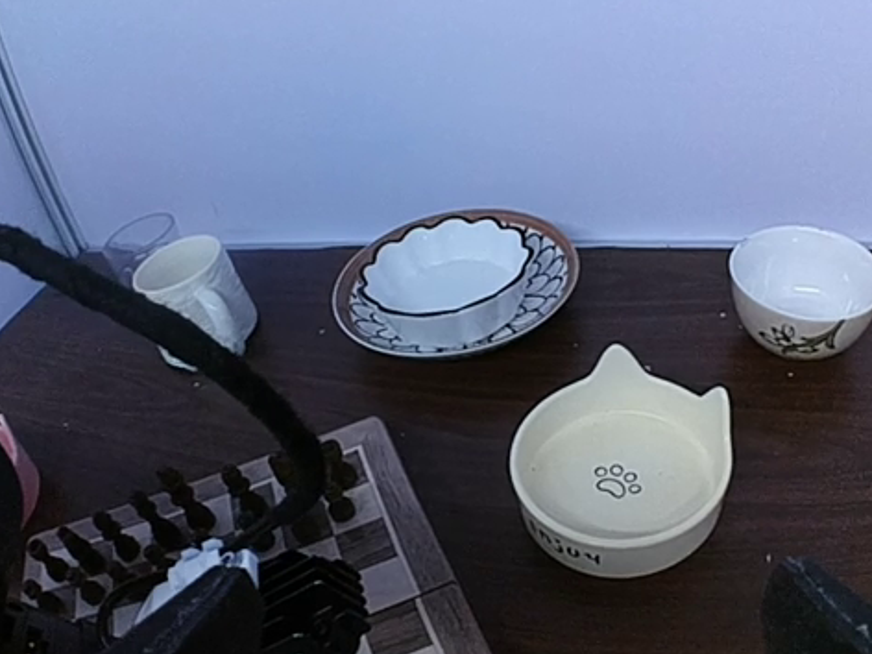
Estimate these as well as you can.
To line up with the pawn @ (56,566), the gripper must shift left.
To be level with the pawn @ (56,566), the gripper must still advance 139 millimeters.
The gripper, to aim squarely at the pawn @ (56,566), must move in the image down.
